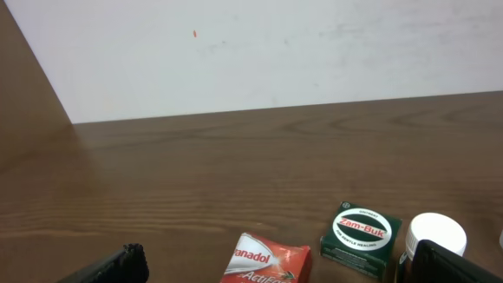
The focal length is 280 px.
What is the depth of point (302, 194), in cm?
36.8
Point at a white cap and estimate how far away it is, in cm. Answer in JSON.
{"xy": [433, 227], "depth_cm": 16.7}
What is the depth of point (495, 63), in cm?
53.7
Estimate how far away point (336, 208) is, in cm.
34.0
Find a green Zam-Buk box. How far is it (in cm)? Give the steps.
Position in the image: (358, 240)
Opposite edges: (330, 227), (391, 250)
Size in pixels = sqrt((391 - 330)^2 + (250 - 227)^2) = 65 px
True size: about 5.9 cm
Depth = focal length * true size / size in pixels = 280 * 5.9 / 65 = 25.4 cm
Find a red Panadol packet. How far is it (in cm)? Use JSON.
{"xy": [264, 281], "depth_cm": 22.9}
